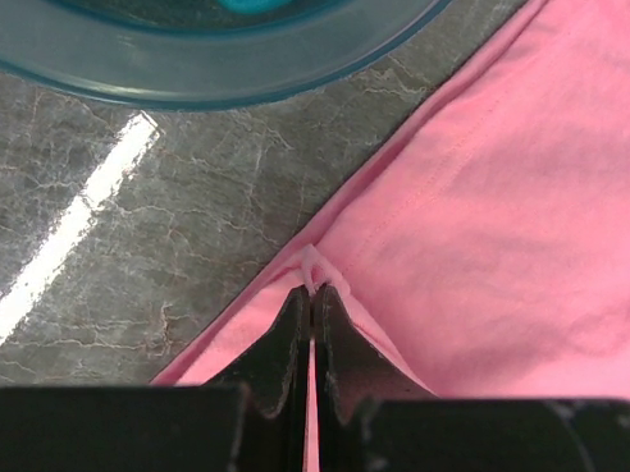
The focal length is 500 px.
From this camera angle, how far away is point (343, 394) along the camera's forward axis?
0.073 meters

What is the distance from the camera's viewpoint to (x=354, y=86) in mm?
180

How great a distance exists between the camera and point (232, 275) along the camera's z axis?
18.7 cm

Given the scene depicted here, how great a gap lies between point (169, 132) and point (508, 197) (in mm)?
131

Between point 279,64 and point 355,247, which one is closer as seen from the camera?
point 279,64

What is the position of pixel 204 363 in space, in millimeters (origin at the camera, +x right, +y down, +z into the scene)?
(-42, 49, 190)

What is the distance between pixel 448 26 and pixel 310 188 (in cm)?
7.8

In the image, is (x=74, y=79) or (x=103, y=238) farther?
(x=103, y=238)

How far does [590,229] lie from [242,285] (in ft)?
0.474

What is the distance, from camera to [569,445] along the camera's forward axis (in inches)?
1.23

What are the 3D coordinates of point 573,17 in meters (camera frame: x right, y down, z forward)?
(0.098, -0.083, 0.187)

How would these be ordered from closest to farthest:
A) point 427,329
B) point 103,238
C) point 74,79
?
point 74,79 → point 103,238 → point 427,329

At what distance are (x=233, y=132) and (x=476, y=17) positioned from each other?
3.87 inches

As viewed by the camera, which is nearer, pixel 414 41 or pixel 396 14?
pixel 396 14

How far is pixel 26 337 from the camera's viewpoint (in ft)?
0.585

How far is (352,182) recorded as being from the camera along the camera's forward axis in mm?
187

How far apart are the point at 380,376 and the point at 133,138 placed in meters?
0.127

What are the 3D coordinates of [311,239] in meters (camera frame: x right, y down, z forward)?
(-0.001, 0.001, 0.189)

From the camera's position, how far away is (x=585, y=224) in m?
0.205

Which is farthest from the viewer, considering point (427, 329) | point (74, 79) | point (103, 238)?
point (427, 329)

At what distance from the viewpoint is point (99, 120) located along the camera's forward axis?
0.549 ft

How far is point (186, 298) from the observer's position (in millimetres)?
186
